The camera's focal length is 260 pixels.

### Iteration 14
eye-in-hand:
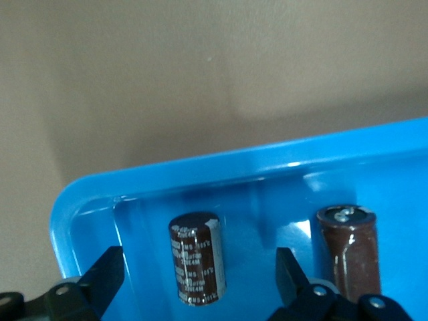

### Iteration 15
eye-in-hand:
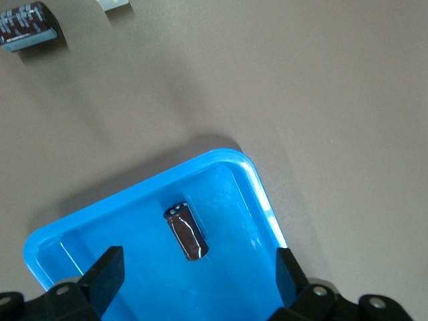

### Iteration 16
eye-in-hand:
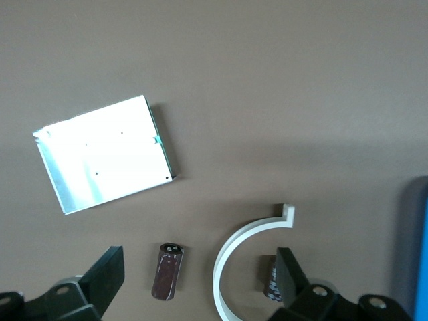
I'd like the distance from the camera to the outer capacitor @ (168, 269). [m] ~0.314 metres
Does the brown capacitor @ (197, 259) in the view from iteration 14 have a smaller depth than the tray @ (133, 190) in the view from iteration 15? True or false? true
